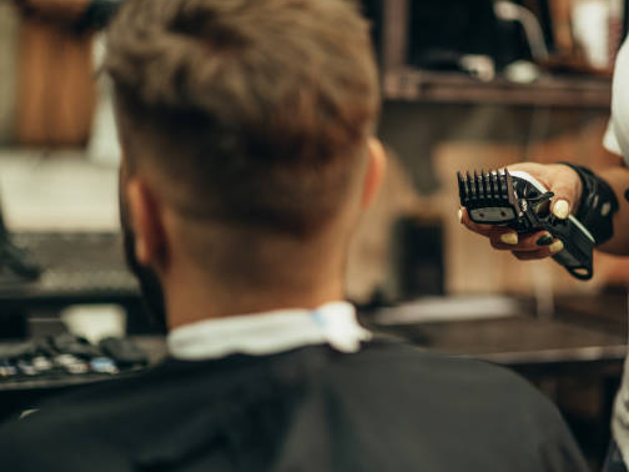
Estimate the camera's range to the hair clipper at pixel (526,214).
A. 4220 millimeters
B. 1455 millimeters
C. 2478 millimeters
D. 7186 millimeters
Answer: B
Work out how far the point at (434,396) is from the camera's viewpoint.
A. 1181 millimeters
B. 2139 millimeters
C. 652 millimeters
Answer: A
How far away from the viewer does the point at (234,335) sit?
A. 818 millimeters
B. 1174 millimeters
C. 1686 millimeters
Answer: B
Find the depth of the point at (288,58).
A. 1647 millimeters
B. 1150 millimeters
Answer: B
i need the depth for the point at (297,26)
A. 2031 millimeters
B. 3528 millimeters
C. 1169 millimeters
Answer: C
